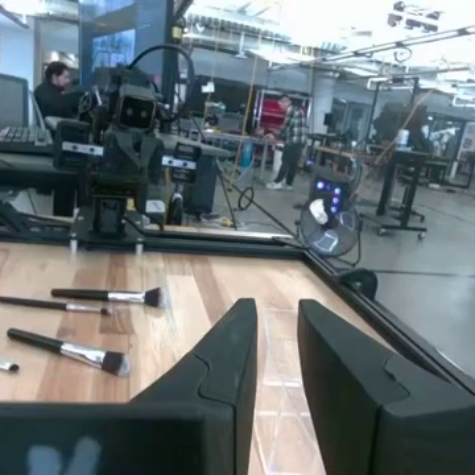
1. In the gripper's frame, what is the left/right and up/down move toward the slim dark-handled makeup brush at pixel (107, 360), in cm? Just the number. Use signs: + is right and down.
[-13.5, +20.0]
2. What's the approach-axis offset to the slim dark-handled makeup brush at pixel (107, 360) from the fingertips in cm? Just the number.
25.1
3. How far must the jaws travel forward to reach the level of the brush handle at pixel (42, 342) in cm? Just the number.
27.0
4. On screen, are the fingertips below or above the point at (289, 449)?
above
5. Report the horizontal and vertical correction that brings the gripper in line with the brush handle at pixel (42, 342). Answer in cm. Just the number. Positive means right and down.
[-20.5, +19.2]
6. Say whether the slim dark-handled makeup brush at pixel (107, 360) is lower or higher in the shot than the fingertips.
lower
